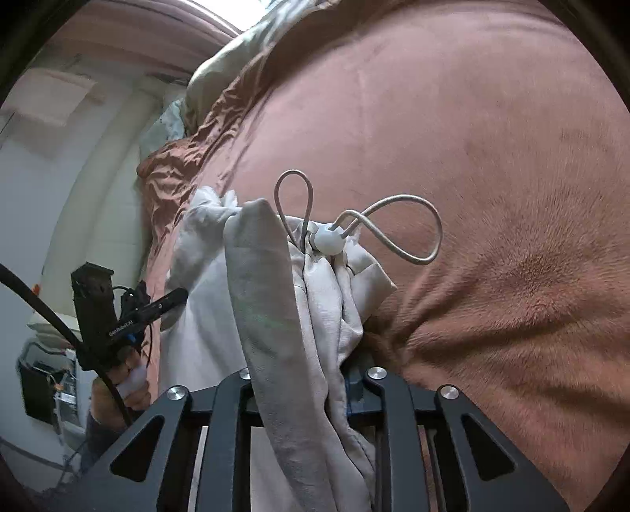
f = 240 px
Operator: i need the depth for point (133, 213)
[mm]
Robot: ~1025 millimeters
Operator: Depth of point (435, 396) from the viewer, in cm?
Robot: ~6.8 centimeters
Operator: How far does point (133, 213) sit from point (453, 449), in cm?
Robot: ~140.6 centimeters
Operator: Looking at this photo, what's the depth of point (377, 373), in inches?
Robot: ~3.3 inches
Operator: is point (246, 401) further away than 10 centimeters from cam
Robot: no
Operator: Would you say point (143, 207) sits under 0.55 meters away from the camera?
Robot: no
